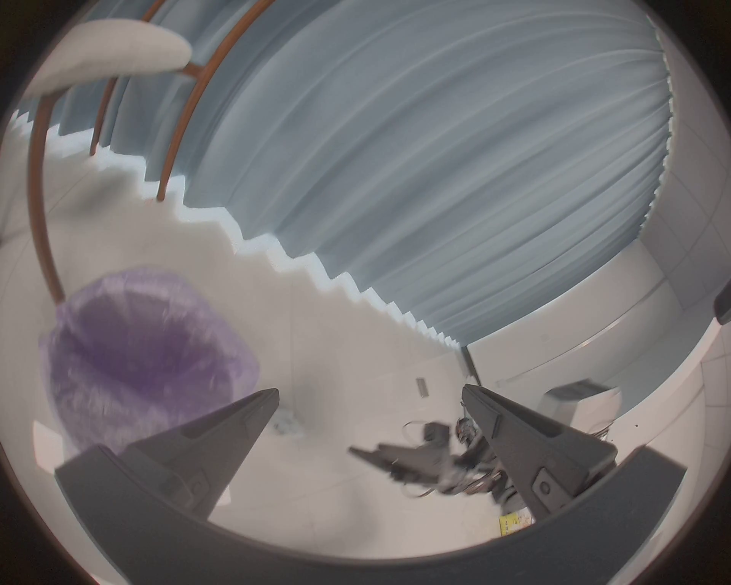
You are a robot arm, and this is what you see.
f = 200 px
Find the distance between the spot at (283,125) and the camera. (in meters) 0.385 meters.
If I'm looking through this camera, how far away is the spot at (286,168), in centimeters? 42.5 centimeters.
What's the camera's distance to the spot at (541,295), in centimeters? 151.2 centimeters.
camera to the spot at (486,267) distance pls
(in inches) 38.8 inches.
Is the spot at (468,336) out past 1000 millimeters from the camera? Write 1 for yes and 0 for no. 1
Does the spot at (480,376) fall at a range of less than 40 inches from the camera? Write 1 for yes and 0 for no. 0
